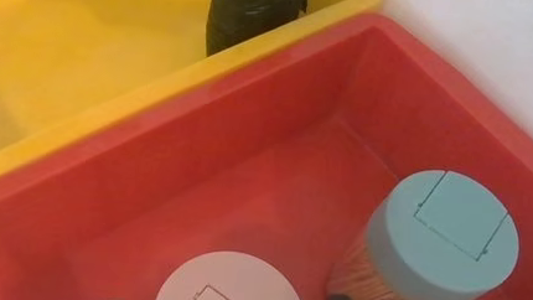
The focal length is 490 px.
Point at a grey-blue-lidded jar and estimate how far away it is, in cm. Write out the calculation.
Pixel: (436, 247)
Opposite edges: (375, 211), (474, 298)
Span in pixels = √((474 − 375)² + (298 − 211)²) = 132 px
True span ≈ 4.4 cm
Depth = focal length × true span / span in pixels = 490 × 4.4 / 132 = 16.3 cm
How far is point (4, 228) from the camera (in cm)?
19.7
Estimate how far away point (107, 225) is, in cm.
24.1
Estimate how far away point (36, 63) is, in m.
0.299
